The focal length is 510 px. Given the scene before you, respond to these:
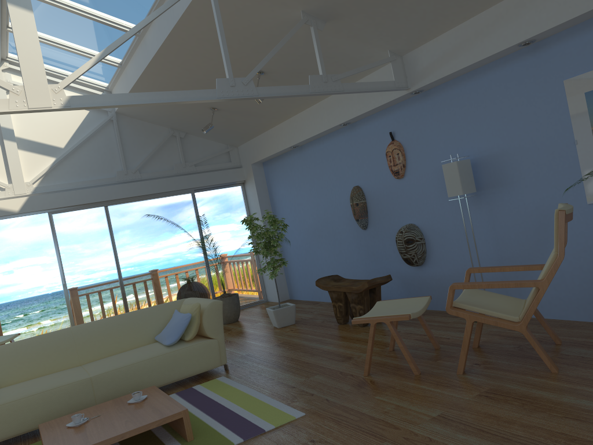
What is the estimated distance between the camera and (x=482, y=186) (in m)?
4.62

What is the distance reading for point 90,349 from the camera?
466 centimetres

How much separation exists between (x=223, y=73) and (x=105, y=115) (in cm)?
254

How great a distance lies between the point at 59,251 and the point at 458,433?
5893 mm

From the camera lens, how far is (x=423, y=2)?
406 cm

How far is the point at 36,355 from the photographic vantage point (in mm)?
4461

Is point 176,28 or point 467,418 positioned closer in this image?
point 467,418

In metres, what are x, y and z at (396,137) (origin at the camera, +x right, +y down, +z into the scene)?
(1.06, -0.90, 5.44)

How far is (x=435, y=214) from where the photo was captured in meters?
5.16

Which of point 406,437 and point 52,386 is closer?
point 406,437

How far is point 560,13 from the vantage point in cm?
356

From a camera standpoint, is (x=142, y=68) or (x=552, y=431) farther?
(x=142, y=68)

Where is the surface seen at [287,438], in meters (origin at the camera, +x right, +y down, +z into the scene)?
(-0.05, 1.25, 2.97)

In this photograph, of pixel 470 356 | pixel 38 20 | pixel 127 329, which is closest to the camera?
pixel 470 356

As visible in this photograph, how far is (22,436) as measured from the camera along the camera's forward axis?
397 centimetres

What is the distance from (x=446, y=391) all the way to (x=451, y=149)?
2.46 meters

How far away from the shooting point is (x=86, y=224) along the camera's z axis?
708 cm

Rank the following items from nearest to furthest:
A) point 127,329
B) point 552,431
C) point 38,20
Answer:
point 552,431 < point 127,329 < point 38,20

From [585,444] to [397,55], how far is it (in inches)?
144

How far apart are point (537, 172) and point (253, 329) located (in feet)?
12.1

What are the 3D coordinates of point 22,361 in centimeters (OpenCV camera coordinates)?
(-235, 119, 440)

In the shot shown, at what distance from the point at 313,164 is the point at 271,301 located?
2539mm

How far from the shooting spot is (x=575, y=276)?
4.02m
